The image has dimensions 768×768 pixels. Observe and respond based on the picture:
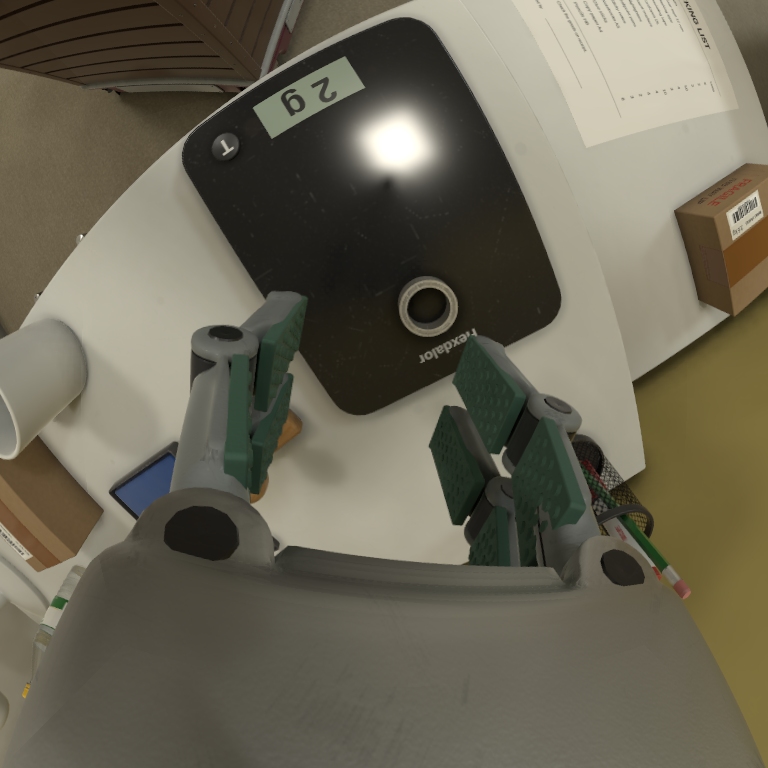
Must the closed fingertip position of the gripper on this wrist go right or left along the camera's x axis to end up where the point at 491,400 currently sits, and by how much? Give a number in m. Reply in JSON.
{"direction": "right", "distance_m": 0.034}

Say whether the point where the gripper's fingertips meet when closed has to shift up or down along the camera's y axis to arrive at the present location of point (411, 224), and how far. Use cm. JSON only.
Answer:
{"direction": "up", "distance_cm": 9.7}

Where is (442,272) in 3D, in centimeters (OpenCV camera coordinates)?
(3.5, -6.7, 22.2)

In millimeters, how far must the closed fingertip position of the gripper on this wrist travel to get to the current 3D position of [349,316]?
114

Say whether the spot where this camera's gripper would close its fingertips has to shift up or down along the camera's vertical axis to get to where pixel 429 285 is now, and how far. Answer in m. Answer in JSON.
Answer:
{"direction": "up", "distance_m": 0.061}

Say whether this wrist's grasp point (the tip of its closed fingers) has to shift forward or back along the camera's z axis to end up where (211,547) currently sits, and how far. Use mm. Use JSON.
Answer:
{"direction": "back", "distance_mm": 95}

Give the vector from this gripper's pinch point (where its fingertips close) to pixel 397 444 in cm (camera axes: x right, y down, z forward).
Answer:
(1.4, 4.2, 16.9)

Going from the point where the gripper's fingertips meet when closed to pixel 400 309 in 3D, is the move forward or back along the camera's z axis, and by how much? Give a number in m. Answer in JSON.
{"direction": "forward", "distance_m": 0.090}

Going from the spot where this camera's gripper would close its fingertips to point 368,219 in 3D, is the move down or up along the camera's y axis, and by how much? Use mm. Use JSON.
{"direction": "up", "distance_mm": 99}

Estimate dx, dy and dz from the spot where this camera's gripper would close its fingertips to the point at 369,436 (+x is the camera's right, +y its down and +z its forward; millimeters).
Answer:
(-8, 35, 164)

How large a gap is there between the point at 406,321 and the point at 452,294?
0.031m

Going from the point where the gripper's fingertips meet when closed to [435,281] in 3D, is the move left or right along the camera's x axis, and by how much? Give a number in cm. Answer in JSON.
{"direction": "right", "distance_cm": 3.2}

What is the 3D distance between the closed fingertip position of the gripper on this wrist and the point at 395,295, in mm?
115

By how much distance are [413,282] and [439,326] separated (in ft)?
0.099

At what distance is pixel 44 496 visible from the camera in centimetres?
26.2

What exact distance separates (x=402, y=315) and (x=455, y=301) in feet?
0.105

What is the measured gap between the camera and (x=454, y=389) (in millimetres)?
278

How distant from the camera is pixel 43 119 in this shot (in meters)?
0.641

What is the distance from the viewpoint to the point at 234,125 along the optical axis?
17.6cm

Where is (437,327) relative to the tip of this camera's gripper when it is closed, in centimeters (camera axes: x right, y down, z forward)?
(3.5, -3.8, 9.6)
